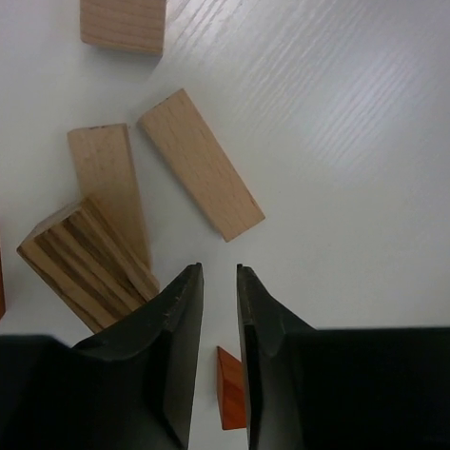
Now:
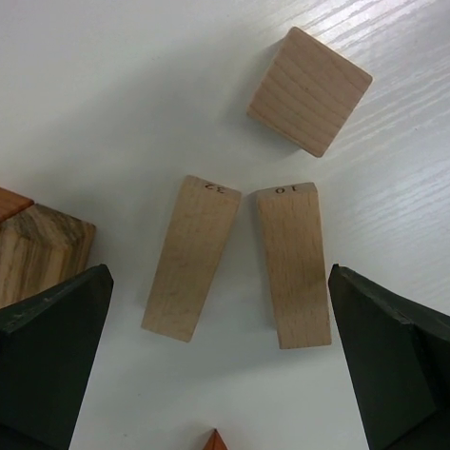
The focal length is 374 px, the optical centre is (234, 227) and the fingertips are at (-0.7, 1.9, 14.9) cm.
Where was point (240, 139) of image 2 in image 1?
[101, 77]
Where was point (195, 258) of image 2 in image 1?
[114, 194]
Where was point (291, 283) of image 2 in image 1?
[204, 179]
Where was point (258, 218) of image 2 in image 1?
[149, 135]
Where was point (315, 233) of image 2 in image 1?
[200, 125]
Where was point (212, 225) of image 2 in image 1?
[112, 158]
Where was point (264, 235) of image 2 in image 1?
[160, 148]
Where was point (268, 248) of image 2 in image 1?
[168, 157]
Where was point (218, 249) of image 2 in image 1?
[127, 176]
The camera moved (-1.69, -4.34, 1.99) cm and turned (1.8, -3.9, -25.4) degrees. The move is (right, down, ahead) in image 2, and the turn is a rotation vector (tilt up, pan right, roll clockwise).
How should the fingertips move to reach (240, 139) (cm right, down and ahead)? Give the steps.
Match in image 1: (101, 77)
Lens distortion: small
Corrected for the turn = (101, 77) rotated by (-1.8, 3.9, 25.4) degrees = (202, 57)
Parallax in y = 57 - 139 = -82 px
Pixels from centre = 57 - 227 = -170 px
Depth = (focal length × move down - pixels from centre × move ahead) / parallax = (374 × (-4.34) - (-170) × 1.99) / (-82) = (-1623.16 - (-338.3)) / (-82) = -1284.86 / (-82) = 15.7 cm
Right of the camera = (x - centre x) × depth / focal length = (240 - 234) × 15.7 / 374 = 0.3 cm
Down from the camera = (y - centre y) × depth / focal length = (139 - 227) × 15.7 / 374 = -3.7 cm
From the fingertips = (right, down, depth) - fingertips = (0.3, -3.7, 15.7) - (-0.7, 1.9, 14.9) = (1.0, -5.6, 0.8) cm
If I closed now, would that point be between the fingertips? no
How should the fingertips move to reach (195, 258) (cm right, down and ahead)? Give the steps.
Match in image 1: (114, 194)
Lens distortion: small
Corrected for the turn = (114, 194) rotated by (-1.8, 3.9, 25.4) degrees = (164, 164)
Parallax in y = 164 - 258 = -94 px
Pixels from centre = 164 - 227 = -63 px
Depth = (focal length × move down - pixels from centre × move ahead) / parallax = (374 × (-4.34) - (-63) × 1.99) / (-94) = (-1623.16 - (-125.37)) / (-94) = -1497.79 / (-94) = 15.9 cm
Right of the camera = (x - centre x) × depth / focal length = (195 - 234) × 15.9 / 374 = -1.7 cm
Down from the camera = (y - centre y) × depth / focal length = (258 - 227) × 15.9 / 374 = 1.3 cm
From the fingertips = (right, down, depth) - fingertips = (-1.7, 1.3, 15.9) - (-0.7, 1.9, 14.9) = (-1.0, -0.6, 1.0) cm
If I closed now, would that point be between the fingertips? maybe
